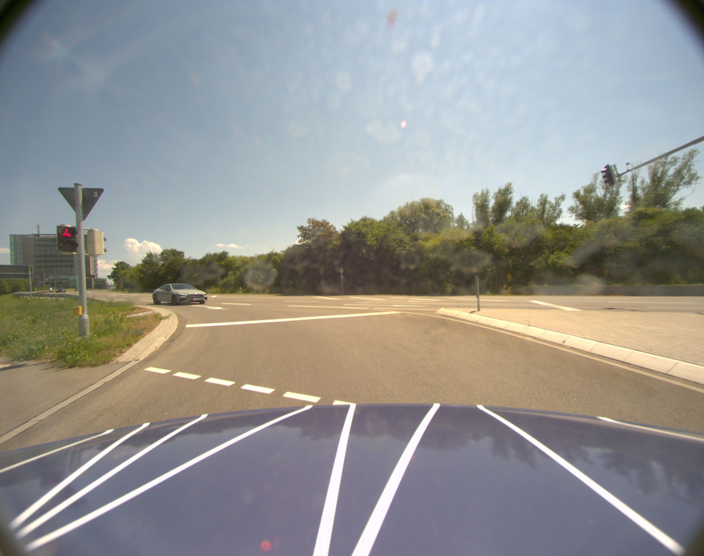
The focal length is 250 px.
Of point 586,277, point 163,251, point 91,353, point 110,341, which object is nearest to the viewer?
point 91,353

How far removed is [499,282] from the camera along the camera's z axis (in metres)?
25.6

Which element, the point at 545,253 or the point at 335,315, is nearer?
the point at 335,315

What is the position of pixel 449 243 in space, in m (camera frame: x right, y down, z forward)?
(9.81, -3.81, 25.23)

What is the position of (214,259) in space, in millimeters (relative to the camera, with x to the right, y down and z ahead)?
(-27331, -4094, 48854)

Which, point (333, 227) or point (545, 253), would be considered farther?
point (333, 227)

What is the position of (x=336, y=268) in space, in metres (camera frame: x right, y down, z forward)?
(-2.33, -1.75, 34.25)

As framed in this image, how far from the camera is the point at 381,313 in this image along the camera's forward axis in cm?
1107

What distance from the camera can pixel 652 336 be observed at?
213 inches

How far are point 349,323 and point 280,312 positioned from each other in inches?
178

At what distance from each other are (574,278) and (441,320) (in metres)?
22.7

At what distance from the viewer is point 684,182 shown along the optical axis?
89.5ft

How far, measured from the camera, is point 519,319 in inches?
300

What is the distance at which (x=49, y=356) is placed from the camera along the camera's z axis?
4.98 m

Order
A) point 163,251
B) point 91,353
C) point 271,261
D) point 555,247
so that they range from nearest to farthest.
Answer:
point 91,353, point 555,247, point 271,261, point 163,251

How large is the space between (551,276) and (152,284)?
3076 inches

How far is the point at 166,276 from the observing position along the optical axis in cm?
5471

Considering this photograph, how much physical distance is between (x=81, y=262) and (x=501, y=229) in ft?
111

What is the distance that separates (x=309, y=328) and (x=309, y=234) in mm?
26363

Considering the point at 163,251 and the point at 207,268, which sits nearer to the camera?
the point at 207,268

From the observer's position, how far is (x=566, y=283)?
23069 millimetres

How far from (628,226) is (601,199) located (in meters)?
7.37

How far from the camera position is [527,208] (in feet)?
107
